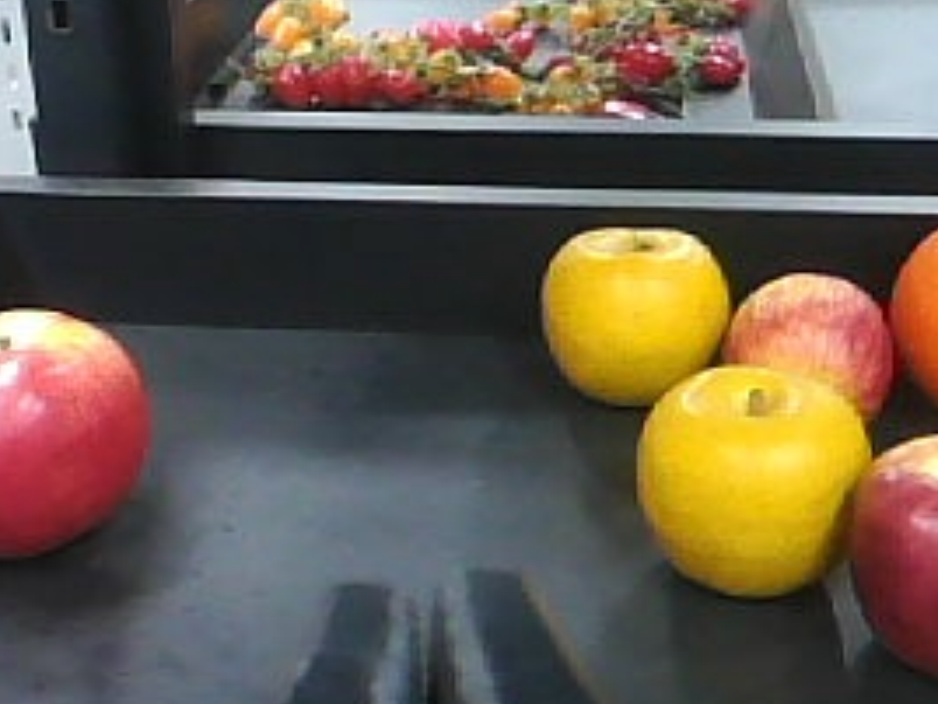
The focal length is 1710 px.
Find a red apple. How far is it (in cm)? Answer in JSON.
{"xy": [810, 320], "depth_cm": 71.0}
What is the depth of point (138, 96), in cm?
88.0
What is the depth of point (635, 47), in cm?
118.5
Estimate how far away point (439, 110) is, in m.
1.175
